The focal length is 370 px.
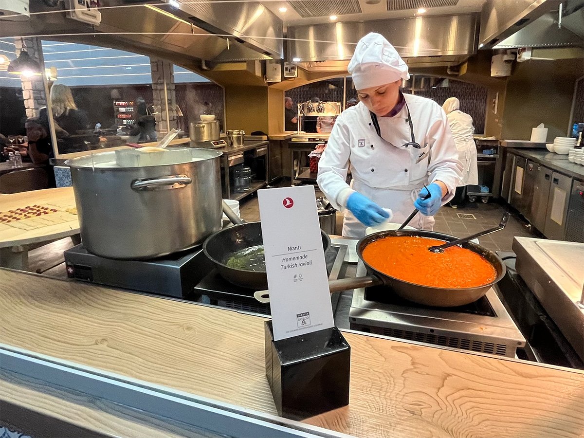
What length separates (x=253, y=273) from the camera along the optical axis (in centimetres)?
91

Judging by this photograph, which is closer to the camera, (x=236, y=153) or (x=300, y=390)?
(x=300, y=390)

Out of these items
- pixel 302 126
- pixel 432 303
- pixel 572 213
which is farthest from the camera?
pixel 302 126

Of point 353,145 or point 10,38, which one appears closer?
point 353,145

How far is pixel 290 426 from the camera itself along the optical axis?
0.61 m

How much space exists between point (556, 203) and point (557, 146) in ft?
4.64

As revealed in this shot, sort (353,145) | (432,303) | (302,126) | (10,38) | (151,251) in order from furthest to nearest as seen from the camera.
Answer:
(302,126), (10,38), (353,145), (151,251), (432,303)

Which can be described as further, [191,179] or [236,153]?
[236,153]

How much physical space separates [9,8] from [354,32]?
189 inches

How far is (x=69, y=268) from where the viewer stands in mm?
1109

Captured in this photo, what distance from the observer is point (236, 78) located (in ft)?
21.6

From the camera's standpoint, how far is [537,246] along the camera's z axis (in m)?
1.12

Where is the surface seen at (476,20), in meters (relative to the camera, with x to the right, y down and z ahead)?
(2.60, -2.81, 5.28)

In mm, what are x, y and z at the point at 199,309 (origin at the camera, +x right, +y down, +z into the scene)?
(-237, 233, 958)

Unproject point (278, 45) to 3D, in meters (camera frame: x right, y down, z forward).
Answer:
(-0.14, -1.80, 3.87)

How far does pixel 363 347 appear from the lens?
31.6 inches

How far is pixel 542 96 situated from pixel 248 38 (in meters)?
5.28

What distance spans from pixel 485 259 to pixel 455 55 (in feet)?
18.1

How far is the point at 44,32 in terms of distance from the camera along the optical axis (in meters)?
3.06

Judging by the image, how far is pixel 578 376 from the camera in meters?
0.71

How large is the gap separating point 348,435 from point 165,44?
5162 millimetres

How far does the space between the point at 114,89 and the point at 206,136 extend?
1.50m

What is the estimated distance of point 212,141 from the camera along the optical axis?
5672 millimetres
